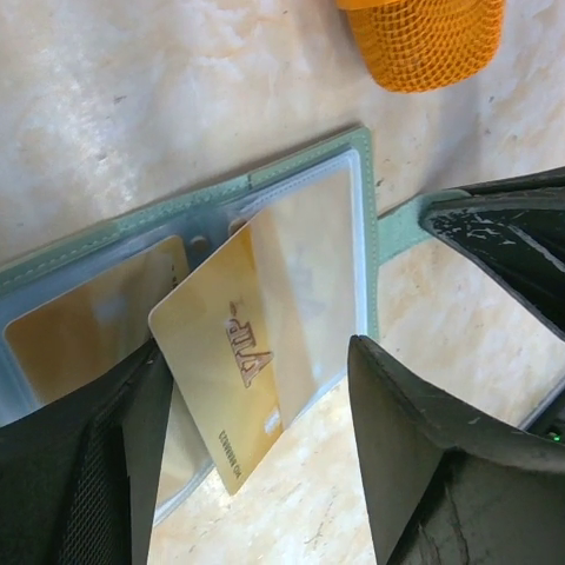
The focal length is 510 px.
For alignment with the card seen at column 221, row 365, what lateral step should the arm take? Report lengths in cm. Estimate: 1.1 cm left.
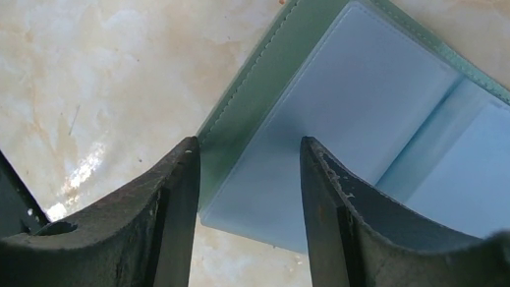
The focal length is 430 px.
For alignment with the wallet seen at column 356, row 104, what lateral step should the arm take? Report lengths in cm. Estimate: 3.8 cm right.
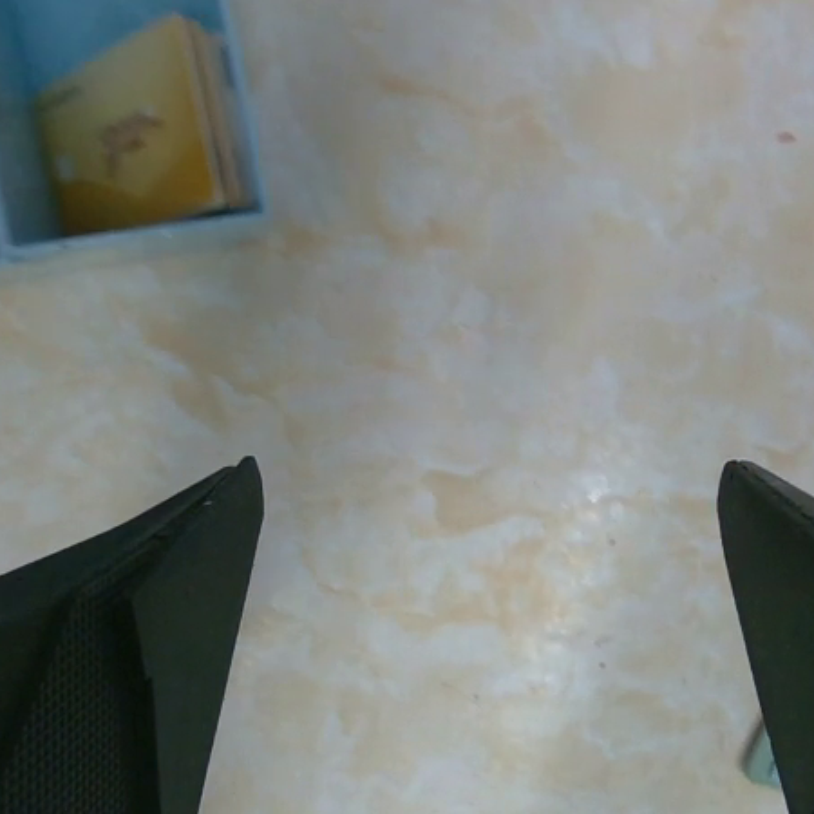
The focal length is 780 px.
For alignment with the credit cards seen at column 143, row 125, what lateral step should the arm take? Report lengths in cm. Estimate: 10.6 cm left.
